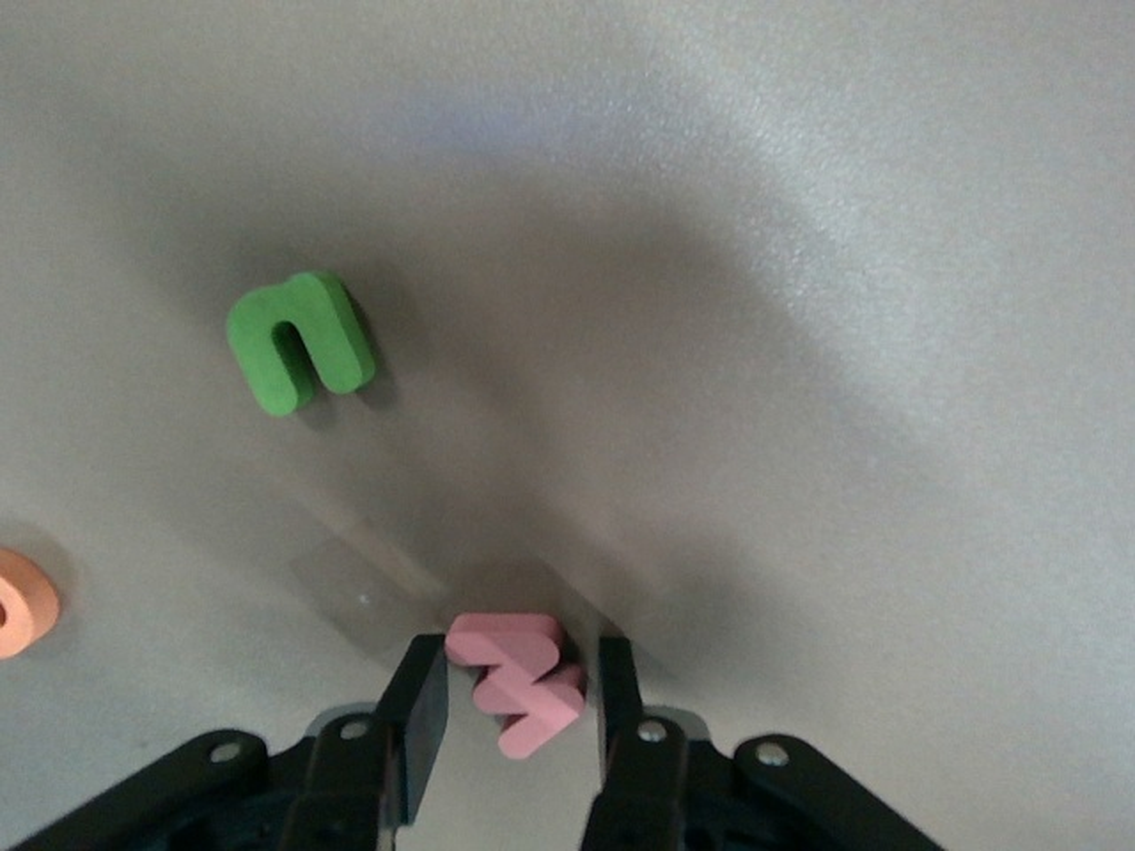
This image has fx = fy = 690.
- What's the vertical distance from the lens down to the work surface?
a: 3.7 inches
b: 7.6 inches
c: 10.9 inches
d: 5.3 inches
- d
